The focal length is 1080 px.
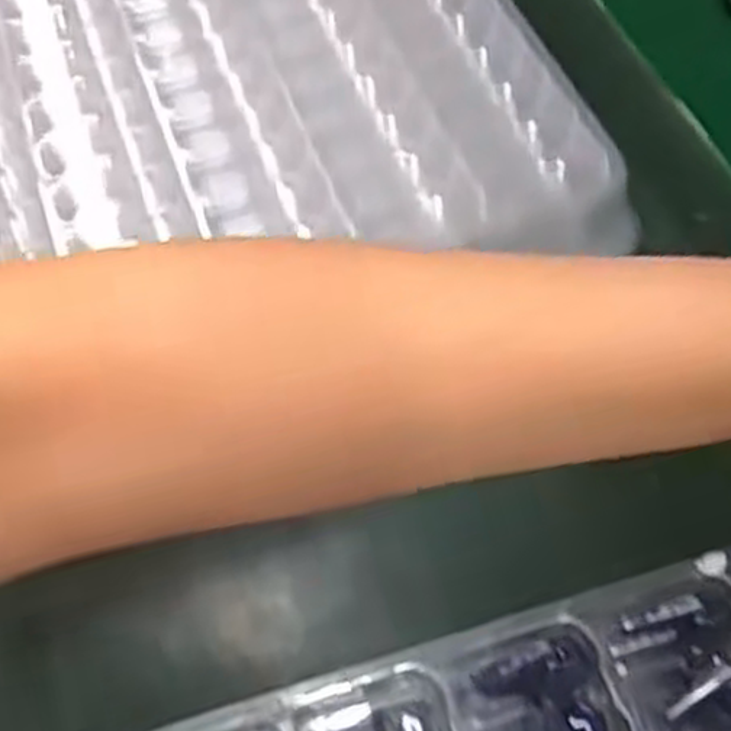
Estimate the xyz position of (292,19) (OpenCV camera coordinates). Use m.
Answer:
(-0.031, -0.146, 0.453)

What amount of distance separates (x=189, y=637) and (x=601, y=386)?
225mm

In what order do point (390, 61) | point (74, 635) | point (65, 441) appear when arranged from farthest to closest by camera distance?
1. point (390, 61)
2. point (74, 635)
3. point (65, 441)

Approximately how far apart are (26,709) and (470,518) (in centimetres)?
18.8

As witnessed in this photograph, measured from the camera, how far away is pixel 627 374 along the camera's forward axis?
0.818 ft

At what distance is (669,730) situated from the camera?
0.32 m

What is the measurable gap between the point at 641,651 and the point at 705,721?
0.087 ft

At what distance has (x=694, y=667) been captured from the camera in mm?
324

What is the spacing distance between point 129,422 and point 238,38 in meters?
0.27

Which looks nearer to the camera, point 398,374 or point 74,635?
point 398,374

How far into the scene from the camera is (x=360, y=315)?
0.820ft

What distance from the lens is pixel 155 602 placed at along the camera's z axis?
410mm

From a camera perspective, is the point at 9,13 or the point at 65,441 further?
the point at 9,13

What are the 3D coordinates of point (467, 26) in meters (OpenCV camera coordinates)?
(0.043, -0.143, 0.453)

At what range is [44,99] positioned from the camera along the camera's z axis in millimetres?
418

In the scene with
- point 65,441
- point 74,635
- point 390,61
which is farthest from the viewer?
point 390,61

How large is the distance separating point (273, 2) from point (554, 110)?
13.8cm

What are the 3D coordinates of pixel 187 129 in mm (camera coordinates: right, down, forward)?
(-68, -90, 412)

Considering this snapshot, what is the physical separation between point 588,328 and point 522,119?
0.606 ft

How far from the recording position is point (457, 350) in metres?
0.25

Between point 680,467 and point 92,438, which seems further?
point 680,467

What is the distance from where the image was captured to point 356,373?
0.25m

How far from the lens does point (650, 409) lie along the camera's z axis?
0.26 meters
